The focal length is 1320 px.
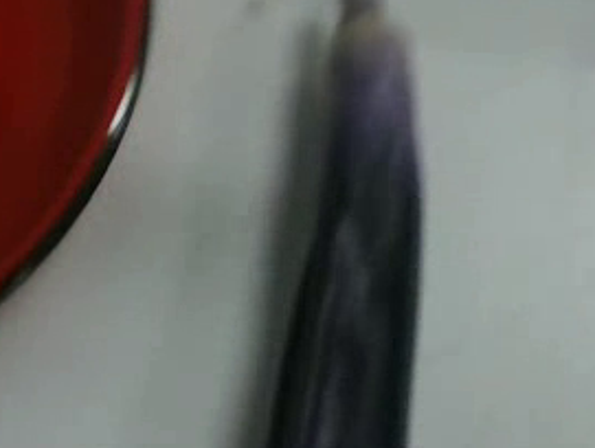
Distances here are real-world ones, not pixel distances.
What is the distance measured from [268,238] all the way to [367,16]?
0.071 metres

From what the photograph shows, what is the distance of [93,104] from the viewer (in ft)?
1.217

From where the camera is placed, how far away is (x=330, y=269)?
36.6 centimetres

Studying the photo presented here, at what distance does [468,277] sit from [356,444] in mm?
71

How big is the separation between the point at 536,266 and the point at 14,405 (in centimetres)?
15.9

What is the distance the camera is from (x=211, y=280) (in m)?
0.390

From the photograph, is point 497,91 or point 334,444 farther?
point 497,91

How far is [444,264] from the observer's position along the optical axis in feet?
1.312

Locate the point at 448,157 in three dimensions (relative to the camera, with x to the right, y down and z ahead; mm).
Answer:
(46, -20, 411)

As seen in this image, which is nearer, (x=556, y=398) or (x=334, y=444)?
(x=334, y=444)

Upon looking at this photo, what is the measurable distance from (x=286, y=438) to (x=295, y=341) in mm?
28

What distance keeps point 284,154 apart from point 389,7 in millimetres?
60

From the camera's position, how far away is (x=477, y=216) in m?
0.406

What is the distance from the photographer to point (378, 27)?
15.30 inches

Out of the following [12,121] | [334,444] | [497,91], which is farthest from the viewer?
[497,91]

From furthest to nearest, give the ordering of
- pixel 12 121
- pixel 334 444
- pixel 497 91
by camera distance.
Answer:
pixel 497 91
pixel 12 121
pixel 334 444

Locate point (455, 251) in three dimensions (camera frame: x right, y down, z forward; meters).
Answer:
(0.047, 0.008, 0.402)

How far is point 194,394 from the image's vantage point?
0.380 metres

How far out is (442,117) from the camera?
415 mm

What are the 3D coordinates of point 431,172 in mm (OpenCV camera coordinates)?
(40, -16, 408)

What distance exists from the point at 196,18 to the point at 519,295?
130 millimetres

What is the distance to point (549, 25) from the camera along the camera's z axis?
428 millimetres
